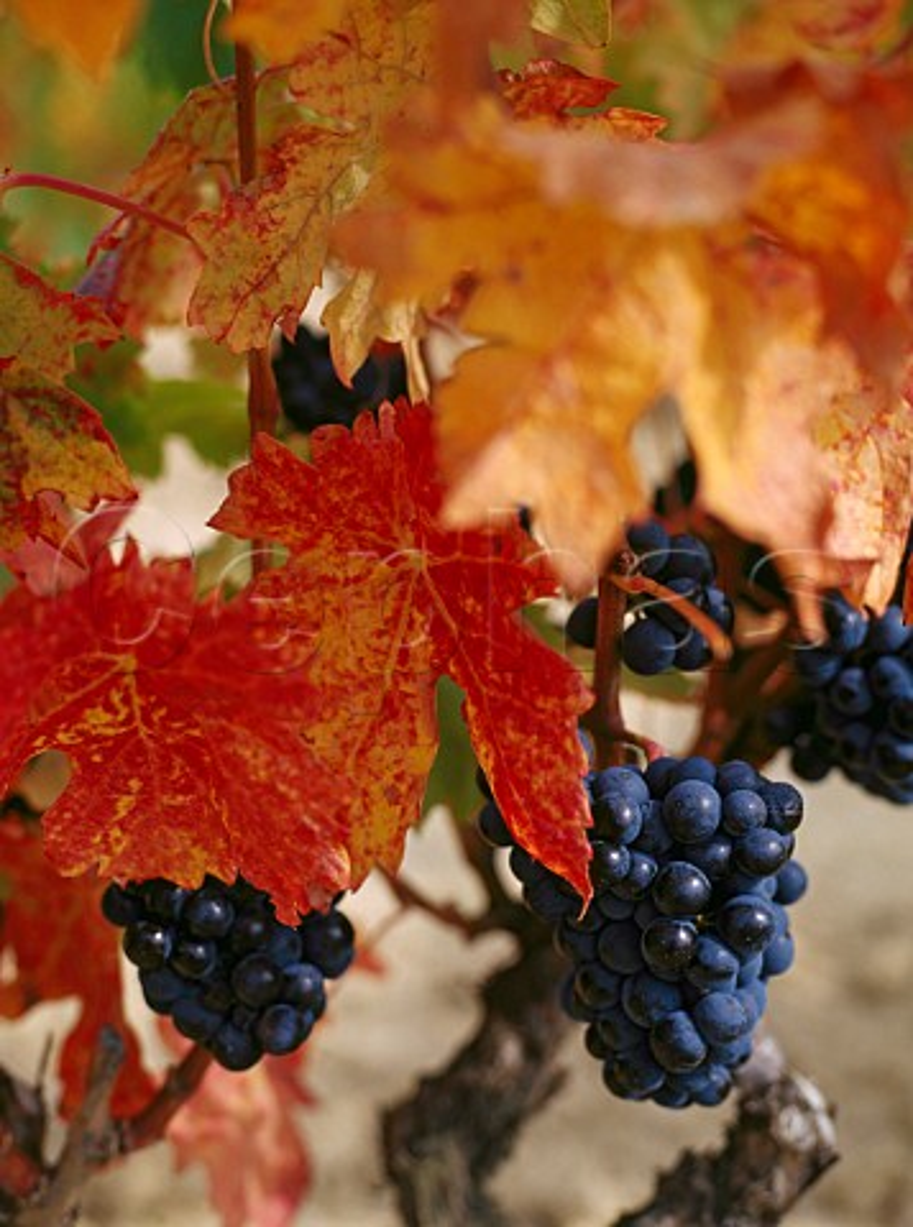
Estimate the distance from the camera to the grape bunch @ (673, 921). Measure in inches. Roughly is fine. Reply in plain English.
The z-distance from the camera to the grape bunch @ (673, 921) is 34 inches.
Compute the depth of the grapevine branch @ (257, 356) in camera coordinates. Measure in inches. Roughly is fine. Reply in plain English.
Relative to the camera, the grapevine branch @ (257, 356) sits at a depth of 36 inches.
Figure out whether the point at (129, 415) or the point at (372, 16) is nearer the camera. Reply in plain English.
In the depth comparison of the point at (372, 16) and the point at (129, 415), the closer one is the point at (372, 16).
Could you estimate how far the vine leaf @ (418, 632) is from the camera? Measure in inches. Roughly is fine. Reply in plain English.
The vine leaf @ (418, 632) is at a depth of 34 inches.
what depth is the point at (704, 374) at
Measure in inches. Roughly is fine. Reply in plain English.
Seen from the camera, the point at (704, 374) lies at a depth of 26 inches.
